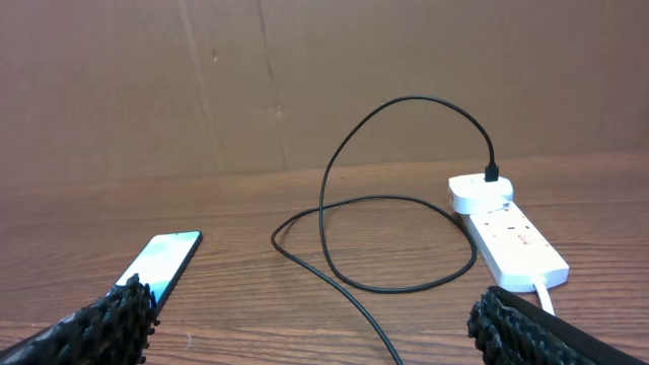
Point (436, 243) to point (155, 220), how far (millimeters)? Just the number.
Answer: 433
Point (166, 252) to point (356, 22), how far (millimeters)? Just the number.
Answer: 448
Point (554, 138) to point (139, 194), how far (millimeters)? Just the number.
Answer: 768
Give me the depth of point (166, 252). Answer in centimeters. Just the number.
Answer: 43.1
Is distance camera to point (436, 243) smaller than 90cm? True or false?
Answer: true
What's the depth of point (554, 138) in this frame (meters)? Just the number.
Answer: 0.565
